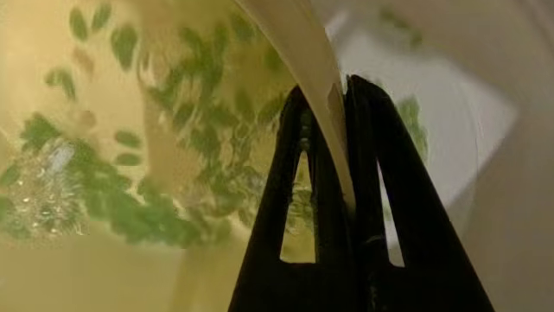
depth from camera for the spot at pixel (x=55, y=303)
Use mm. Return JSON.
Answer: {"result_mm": 172}
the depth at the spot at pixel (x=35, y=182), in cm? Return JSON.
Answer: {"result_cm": 18.0}
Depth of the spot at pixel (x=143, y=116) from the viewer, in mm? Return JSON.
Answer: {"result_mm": 170}
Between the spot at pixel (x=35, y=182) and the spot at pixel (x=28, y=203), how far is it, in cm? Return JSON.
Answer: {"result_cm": 0.7}
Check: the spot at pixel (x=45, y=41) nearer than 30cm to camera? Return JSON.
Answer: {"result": true}
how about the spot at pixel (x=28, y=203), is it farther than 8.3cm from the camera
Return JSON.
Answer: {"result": true}
